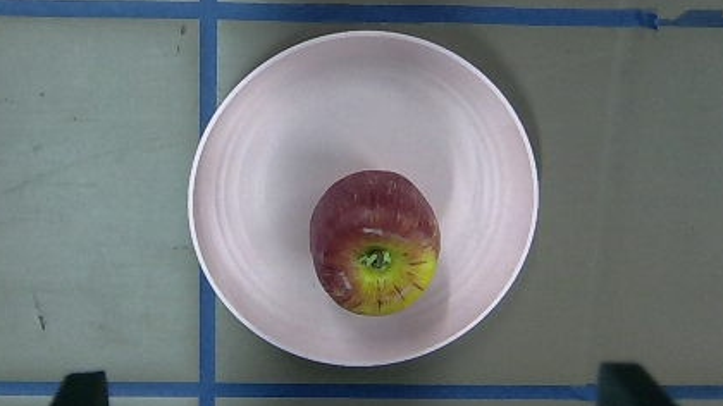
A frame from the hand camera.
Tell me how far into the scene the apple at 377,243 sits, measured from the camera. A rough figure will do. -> ~41 centimetres
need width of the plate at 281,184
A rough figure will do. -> ~20 centimetres
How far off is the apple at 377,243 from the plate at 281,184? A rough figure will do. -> ~8 centimetres
